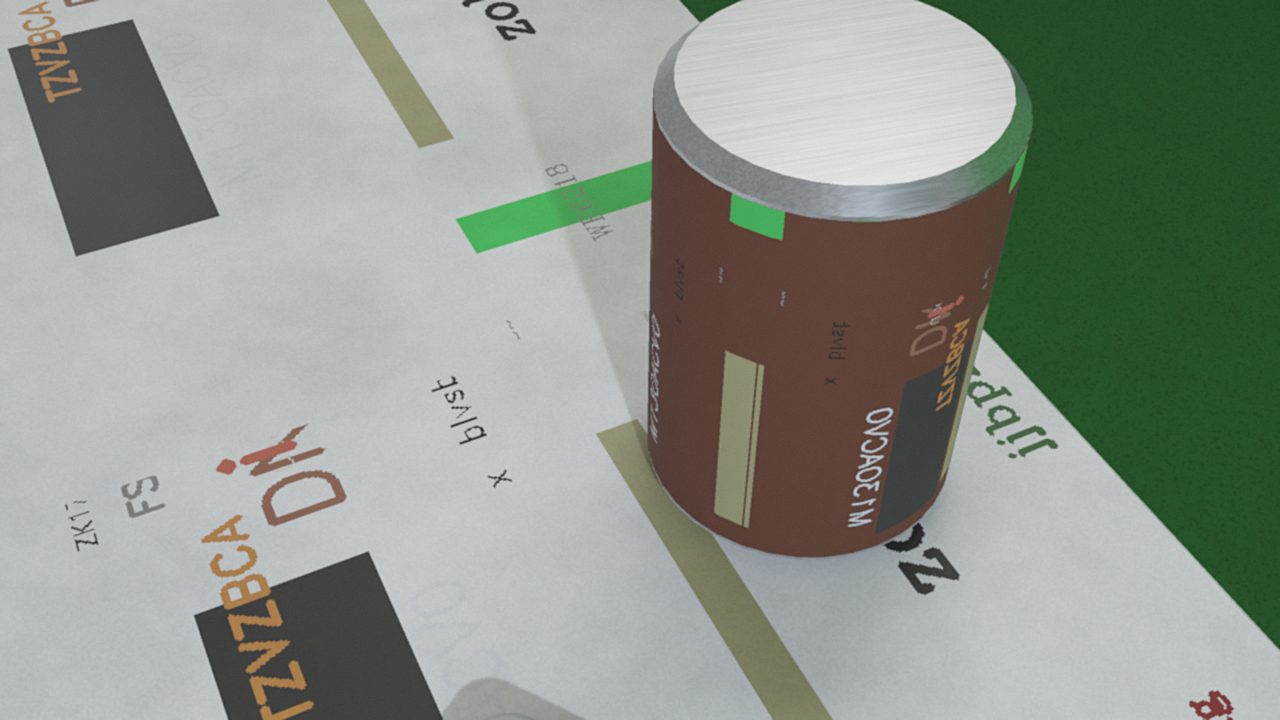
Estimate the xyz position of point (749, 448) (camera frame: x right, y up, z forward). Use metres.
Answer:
(0.023, -0.019, 0.312)

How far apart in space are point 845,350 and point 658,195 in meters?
0.05

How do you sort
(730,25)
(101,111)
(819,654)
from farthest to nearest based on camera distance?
(101,111) > (819,654) > (730,25)

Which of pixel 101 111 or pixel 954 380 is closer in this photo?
pixel 954 380

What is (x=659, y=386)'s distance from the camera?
12.94 inches

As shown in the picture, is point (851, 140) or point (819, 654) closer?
point (851, 140)

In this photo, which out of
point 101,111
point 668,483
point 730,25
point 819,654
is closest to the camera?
point 730,25

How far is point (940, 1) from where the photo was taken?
2.16 metres

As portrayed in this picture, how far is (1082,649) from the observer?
0.32 m

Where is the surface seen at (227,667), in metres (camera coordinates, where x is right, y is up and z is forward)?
(-0.090, -0.067, 0.318)

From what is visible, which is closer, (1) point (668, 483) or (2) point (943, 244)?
(2) point (943, 244)

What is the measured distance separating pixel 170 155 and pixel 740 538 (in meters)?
0.22

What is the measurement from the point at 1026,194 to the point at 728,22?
1.63 meters

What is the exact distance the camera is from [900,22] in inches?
11.75

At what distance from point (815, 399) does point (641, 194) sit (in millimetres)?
151

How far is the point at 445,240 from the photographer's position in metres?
0.42

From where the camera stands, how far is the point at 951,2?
216.1cm

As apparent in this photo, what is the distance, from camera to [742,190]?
26.6 cm

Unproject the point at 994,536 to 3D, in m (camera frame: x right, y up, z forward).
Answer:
(0.083, -0.042, 0.345)

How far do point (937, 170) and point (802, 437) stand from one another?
67 millimetres

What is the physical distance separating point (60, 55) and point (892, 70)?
0.31 meters

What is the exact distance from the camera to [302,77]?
0.47 metres

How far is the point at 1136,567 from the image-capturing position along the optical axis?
339mm
